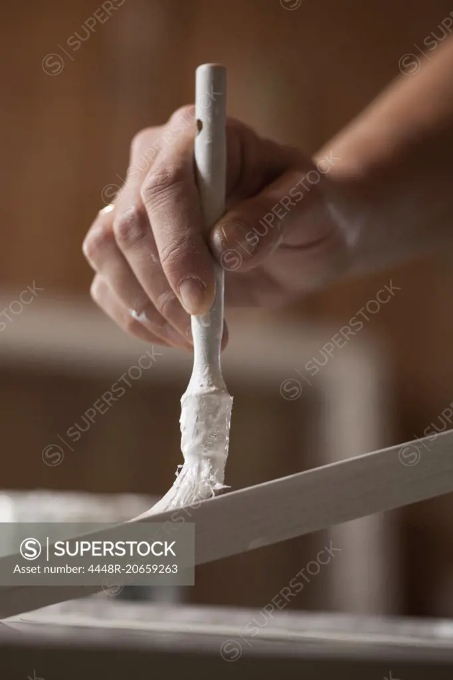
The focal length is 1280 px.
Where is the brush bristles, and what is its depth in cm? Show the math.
Position in the image: (188, 488)
Edges: (137, 518), (216, 466)
Span in pixels = √((216 − 137)² + (518 − 466)²) = 95 px
Real span ≈ 3.9 cm
Depth = focal length × real span ÷ span in pixels = 1280 × 3.9 ÷ 95 = 52.5 cm
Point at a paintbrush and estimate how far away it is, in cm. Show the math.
Position in the image: (208, 326)
Edges: (194, 502), (215, 64)
Span in pixels = √((215 − 194)² + (502 − 64)²) = 439 px
Real span ≈ 18.5 cm
Depth = focal length × real span ÷ span in pixels = 1280 × 18.5 ÷ 439 = 53.9 cm
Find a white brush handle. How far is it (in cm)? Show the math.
Position in the image: (210, 208)
Edges: (210, 64), (210, 382)
Span in pixels = 382 − 64 = 318 px
Real span ≈ 13.5 cm
Depth = focal length × real span ÷ span in pixels = 1280 × 13.5 ÷ 318 = 54.3 cm
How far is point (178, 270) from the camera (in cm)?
54.3
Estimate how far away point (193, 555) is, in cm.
44.7
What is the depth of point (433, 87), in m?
0.687
